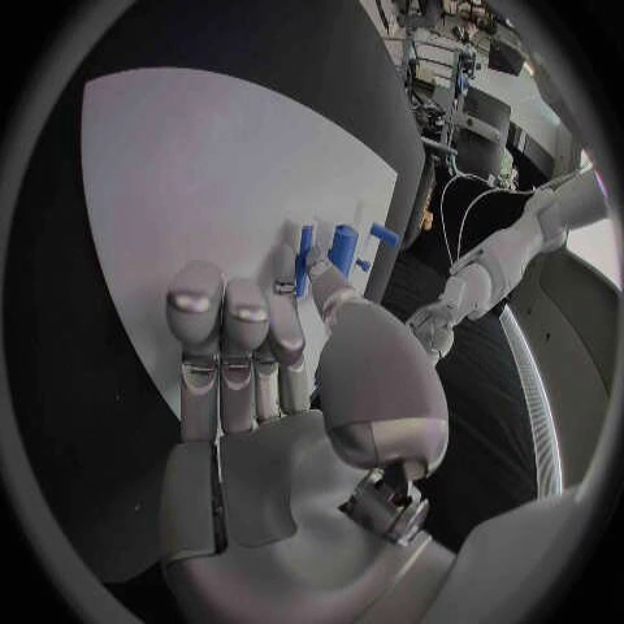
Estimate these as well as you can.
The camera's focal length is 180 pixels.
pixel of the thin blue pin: (306,248)
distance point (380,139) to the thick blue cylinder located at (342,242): 0.151 m
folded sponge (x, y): can't see any folded sponge
